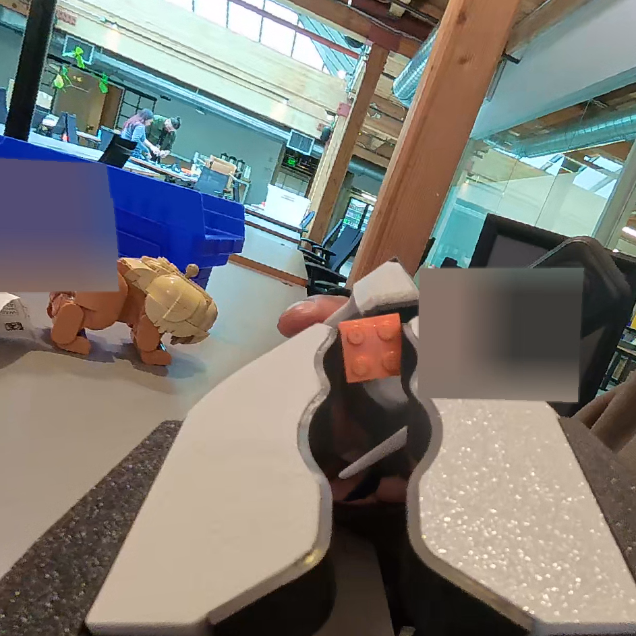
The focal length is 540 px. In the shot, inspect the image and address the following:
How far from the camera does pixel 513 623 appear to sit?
0.191 ft

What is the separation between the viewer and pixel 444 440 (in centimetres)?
8.6

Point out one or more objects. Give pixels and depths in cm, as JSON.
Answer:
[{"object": "small orange brick", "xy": [371, 347], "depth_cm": 14.2}, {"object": "blue bin", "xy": [179, 212], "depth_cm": 72.0}, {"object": "tan brick-built animal", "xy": [137, 317], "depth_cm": 45.2}]

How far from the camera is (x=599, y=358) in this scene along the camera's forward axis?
1.919 feet

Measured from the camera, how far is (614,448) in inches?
13.44

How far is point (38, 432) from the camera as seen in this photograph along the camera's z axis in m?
0.305

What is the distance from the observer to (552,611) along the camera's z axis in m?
0.059

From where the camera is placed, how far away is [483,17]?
5.251 feet

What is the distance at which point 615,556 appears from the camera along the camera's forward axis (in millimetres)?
65
